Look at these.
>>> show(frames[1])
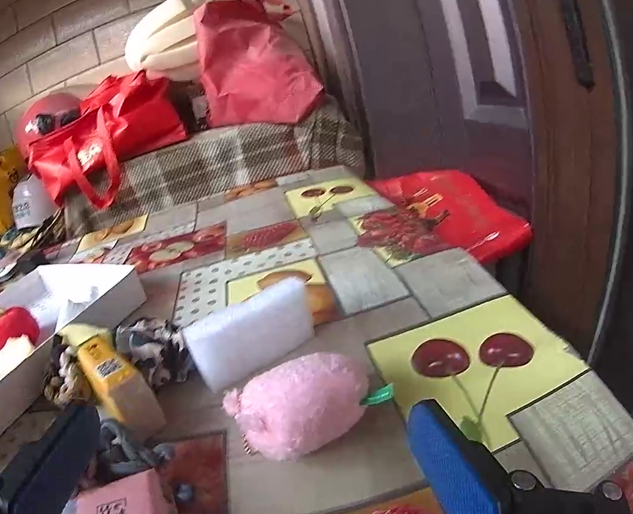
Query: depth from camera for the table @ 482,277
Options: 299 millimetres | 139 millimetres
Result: 299 millimetres
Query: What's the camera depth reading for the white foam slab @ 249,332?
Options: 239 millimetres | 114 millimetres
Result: 239 millimetres
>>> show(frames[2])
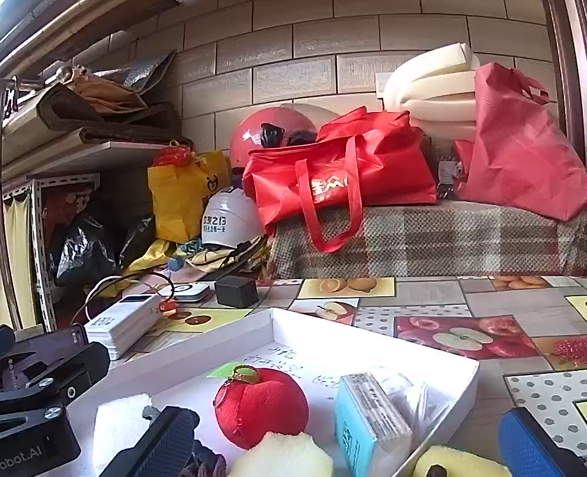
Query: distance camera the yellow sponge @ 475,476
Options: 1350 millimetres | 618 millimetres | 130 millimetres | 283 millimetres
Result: 130 millimetres
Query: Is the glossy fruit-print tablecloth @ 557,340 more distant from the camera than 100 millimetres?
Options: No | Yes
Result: Yes
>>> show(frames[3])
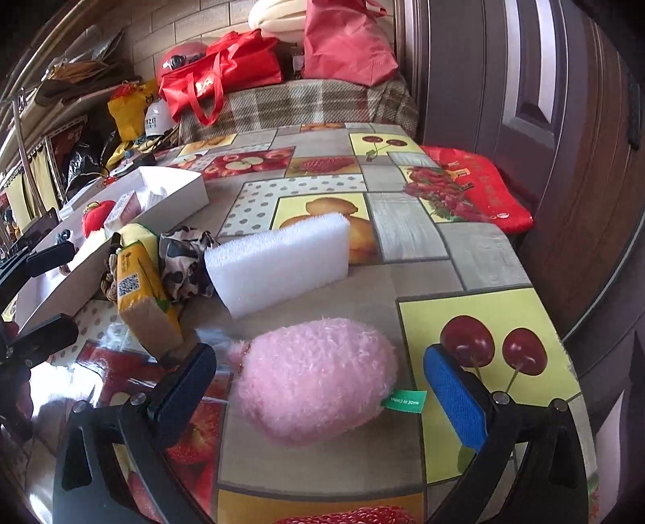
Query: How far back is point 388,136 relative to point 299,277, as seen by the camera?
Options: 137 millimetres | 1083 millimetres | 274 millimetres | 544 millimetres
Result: 274 millimetres
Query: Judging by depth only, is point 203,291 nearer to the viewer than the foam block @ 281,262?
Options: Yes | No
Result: No
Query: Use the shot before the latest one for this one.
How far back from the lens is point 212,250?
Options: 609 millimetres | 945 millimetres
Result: 945 millimetres
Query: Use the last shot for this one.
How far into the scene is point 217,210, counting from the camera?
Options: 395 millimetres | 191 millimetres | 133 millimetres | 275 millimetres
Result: 275 millimetres
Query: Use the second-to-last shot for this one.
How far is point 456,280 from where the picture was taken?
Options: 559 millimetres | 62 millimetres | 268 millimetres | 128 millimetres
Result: 559 millimetres
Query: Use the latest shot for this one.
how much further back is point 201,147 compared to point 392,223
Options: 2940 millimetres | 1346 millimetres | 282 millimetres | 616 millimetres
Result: 282 millimetres
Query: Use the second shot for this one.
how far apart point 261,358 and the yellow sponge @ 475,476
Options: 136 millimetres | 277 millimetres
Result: 277 millimetres
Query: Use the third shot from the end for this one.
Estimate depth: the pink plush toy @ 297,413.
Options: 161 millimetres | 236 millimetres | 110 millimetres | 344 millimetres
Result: 161 millimetres
